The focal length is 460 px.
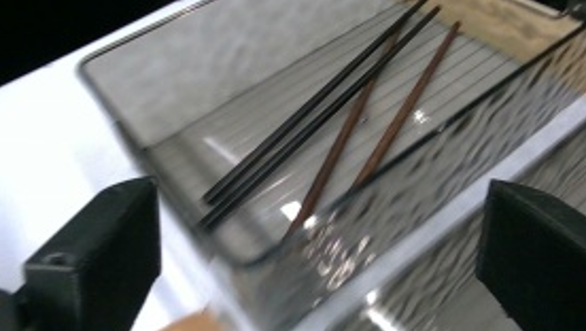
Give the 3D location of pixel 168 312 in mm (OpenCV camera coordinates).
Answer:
(-61, 73, 224)

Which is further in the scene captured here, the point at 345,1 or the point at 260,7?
the point at 345,1

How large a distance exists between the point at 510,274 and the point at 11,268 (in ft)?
0.835

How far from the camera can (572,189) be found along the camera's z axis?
24.6 cm

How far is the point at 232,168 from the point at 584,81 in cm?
21.1

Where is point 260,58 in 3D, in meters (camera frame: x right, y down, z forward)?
(-0.022, -0.072, 0.308)

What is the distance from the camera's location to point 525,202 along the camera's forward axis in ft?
0.286

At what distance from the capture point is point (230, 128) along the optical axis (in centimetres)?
29.7

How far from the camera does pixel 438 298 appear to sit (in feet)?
0.670

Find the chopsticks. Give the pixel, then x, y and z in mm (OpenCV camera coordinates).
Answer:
(347, 124), at (33, -25, 286)

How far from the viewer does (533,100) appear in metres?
0.234

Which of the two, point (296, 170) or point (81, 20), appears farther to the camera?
point (81, 20)

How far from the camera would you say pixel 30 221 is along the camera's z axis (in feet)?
0.874

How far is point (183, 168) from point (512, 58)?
9.03 inches

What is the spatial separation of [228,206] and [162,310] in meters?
0.065

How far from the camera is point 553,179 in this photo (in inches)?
7.85

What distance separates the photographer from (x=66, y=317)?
6.2 cm

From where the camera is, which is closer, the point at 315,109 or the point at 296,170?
the point at 296,170
